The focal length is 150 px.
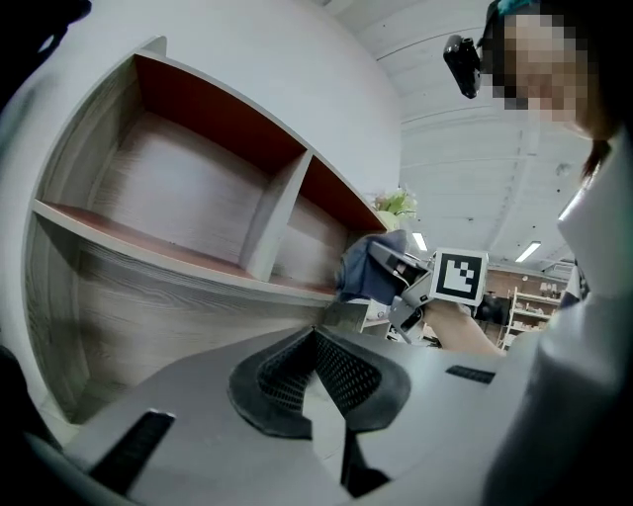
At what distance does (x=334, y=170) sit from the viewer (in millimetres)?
240

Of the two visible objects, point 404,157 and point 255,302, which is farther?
point 404,157

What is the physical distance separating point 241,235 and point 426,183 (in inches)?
103.95

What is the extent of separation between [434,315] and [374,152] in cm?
68.3

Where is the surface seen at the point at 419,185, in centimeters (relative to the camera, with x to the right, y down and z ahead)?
(165.6, -107.7, 195.7)

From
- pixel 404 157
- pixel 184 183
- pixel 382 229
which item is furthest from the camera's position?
pixel 404 157

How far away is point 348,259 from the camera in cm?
27.2

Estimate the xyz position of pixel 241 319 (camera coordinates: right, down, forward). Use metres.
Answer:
(-0.158, 0.145, 0.289)

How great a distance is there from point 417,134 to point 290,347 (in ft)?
7.067

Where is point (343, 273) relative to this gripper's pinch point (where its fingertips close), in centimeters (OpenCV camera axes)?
(4.5, -1.7, 15.9)

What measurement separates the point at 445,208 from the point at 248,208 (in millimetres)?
3192

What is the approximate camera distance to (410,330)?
0.642ft

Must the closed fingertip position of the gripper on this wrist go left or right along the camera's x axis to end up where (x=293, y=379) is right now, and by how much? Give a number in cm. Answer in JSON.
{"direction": "left", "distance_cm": 2.2}

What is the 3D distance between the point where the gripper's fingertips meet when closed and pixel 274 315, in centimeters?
27.4

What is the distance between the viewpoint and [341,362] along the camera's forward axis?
74 millimetres

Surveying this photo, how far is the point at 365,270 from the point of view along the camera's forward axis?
0.874 feet

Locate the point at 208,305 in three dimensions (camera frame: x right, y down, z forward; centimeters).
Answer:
(-20.4, 10.1, 24.2)

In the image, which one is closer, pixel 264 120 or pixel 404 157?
pixel 264 120

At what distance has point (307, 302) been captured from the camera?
399 mm

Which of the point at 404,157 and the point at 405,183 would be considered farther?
the point at 405,183

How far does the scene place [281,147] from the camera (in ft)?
0.679

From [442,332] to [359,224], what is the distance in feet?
1.120

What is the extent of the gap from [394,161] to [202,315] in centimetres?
107.1

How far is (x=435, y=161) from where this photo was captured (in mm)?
1425

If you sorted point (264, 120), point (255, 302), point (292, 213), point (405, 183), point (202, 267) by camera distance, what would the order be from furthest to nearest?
point (405, 183) > point (292, 213) > point (255, 302) > point (264, 120) > point (202, 267)

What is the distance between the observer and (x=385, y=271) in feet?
0.797

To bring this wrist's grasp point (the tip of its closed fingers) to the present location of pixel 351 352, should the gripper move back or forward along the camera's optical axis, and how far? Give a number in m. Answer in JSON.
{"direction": "back", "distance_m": 0.041}
